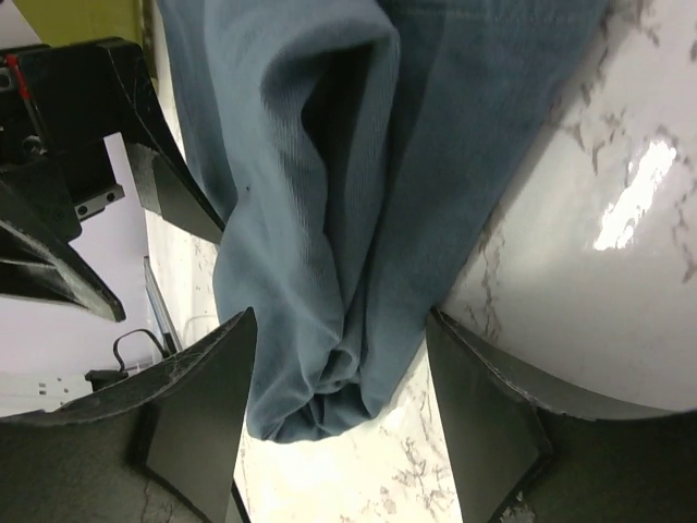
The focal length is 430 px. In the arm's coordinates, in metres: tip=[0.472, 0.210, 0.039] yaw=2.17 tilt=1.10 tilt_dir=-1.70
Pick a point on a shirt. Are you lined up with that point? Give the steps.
Shirt: at (349, 174)
Going straight down, the gripper lands at: (341, 321)
Offset right in the image ≈ 0.012 m
Offset up in the image ≈ 0.051 m
Image right, in the arm's axes = (cos(yaw), sin(yaw)) = (cos(2.17), sin(2.17)) = (-0.564, 0.826)
Image up, in the arm's axes = (-sin(yaw), cos(yaw)) = (-0.826, -0.564)
Move = offset right · image right + offset up · image up = 0.012 · (-0.564, 0.826) + 0.051 · (-0.826, -0.564) = (-0.049, -0.019) m
Goal = tip + move = (0.472, 0.210) + (-0.049, -0.019) = (0.423, 0.191) m
Distance to move = √((-0.049)² + (-0.019)²) = 0.053 m
Lined up (within 0.02 m)? 0.053 ≥ 0.02, so no
